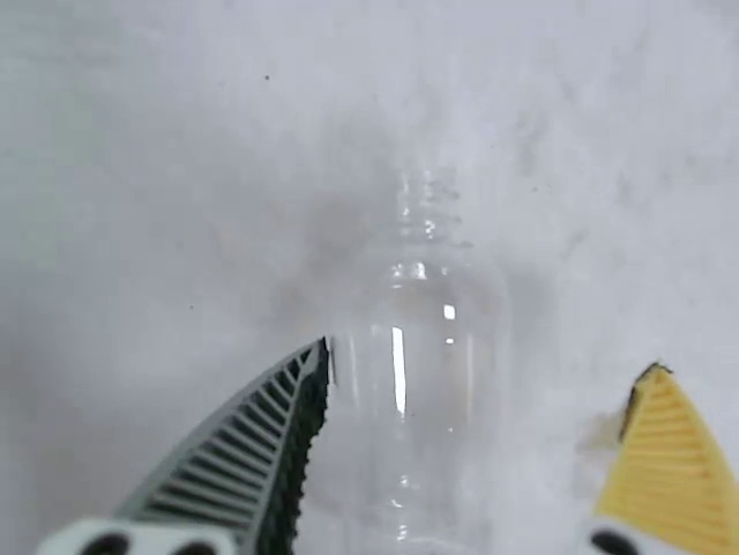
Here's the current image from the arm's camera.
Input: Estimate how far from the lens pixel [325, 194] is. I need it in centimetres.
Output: 13.9 centimetres
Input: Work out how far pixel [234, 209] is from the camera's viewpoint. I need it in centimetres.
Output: 14.3 centimetres
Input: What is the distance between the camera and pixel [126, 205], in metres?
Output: 0.146 metres
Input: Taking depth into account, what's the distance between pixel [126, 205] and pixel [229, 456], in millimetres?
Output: 87 millimetres
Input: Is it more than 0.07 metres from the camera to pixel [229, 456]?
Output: Yes
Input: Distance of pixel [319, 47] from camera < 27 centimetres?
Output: Yes
